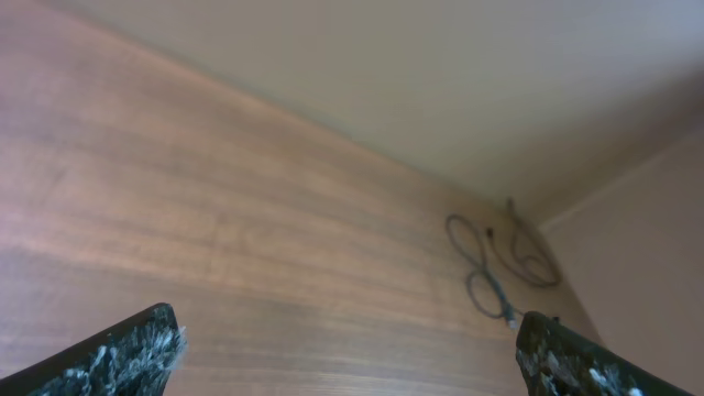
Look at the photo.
[request] What distance is the spot at pixel (472, 182) from the camera at? No need to be exact.
[reply] 91 centimeters
[request] Estimate depth: the spot at pixel (677, 56). No need to be exact.
[reply] 71 centimeters
[request] Compute the depth of the spot at pixel (67, 367) in camera coordinates. No need to be exact.
[reply] 6 centimeters
[request] Tell me if the spot at pixel (405, 72) is beyond 30 centimeters from the camera. (yes/no)
[reply] yes
[request] How far into the scene is the spot at pixel (266, 42), counting from the camera? No need to be exact.
[reply] 59 centimeters
[request] If I'm looking through this camera, how far away is the spot at pixel (299, 168)? No need to be exact.
[reply] 59 centimeters
